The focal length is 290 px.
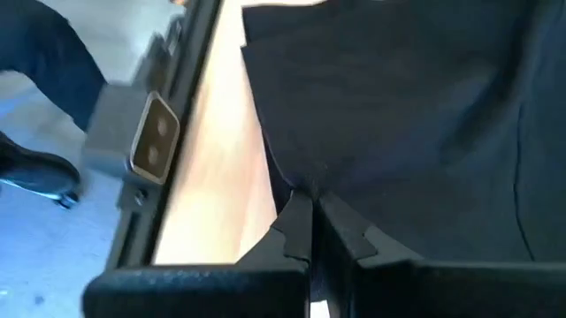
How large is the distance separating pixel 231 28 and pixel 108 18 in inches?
50.38

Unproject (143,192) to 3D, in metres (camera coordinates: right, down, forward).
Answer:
(-0.086, 0.020, 0.179)

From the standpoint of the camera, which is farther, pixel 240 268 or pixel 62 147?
pixel 62 147

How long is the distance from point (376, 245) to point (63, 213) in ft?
3.991

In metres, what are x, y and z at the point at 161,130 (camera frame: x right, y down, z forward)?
(-0.070, -0.017, 0.166)

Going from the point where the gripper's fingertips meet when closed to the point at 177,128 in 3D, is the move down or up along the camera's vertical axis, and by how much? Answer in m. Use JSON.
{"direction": "up", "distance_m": 0.039}

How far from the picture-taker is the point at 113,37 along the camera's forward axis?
1161mm

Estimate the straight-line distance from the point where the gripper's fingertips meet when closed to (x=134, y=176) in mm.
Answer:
93

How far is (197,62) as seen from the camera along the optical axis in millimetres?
211

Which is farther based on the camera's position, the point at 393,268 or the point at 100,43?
the point at 100,43

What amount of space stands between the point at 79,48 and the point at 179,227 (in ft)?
2.163

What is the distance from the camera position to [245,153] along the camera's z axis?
7.82 inches

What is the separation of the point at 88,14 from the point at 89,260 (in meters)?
0.991

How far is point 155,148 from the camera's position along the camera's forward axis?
0.160 meters

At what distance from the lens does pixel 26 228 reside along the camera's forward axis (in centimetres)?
96.3

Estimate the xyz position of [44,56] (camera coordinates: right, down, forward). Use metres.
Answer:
(-0.482, -0.210, 0.577)

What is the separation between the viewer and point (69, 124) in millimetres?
1005

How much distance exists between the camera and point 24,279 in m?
0.926

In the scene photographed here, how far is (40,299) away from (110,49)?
93.1 cm

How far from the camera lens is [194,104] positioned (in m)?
0.205

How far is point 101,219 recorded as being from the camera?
991 mm

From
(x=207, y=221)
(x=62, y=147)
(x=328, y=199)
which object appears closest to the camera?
(x=328, y=199)

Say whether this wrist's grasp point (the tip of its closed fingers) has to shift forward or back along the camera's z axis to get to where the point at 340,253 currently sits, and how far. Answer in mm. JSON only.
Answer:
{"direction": "back", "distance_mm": 40}

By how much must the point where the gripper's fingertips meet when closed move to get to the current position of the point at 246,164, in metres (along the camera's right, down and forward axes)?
(-0.035, -0.015, 0.087)

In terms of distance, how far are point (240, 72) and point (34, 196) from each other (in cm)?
114.9

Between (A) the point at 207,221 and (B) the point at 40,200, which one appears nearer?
(A) the point at 207,221

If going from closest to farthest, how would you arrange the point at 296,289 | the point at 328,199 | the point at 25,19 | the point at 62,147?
the point at 296,289
the point at 328,199
the point at 25,19
the point at 62,147
